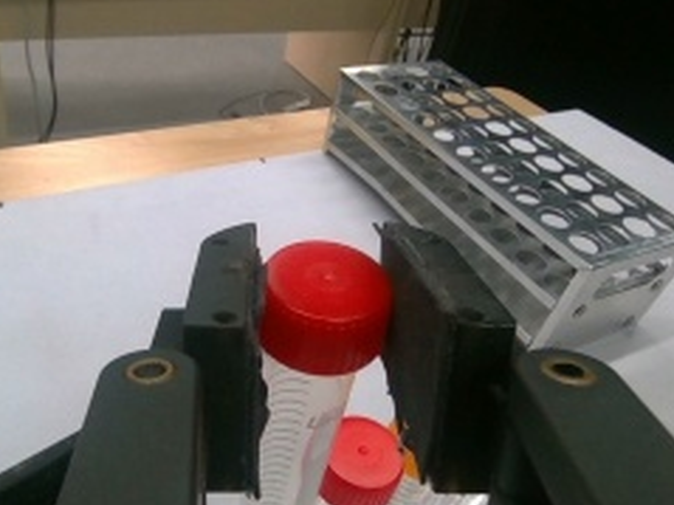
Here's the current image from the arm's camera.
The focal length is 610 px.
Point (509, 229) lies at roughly 0.379 m from the camera.
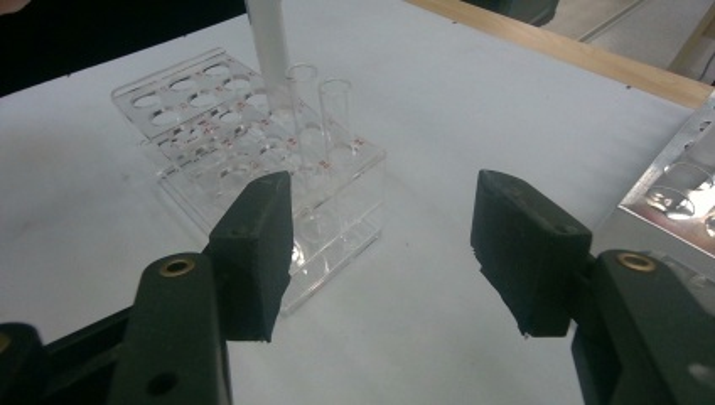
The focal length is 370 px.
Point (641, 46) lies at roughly 1.845 m from the camera.
